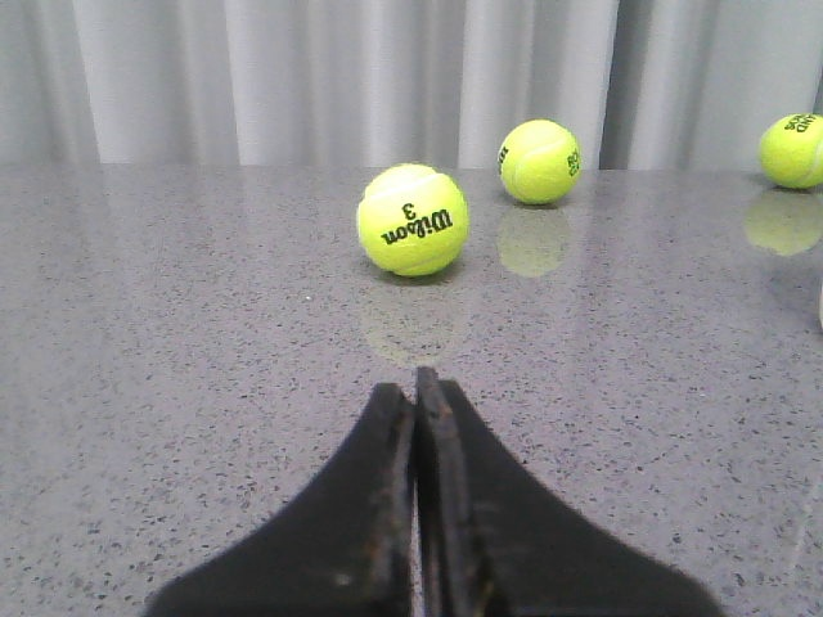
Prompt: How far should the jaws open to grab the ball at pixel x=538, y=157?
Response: 2.6in.

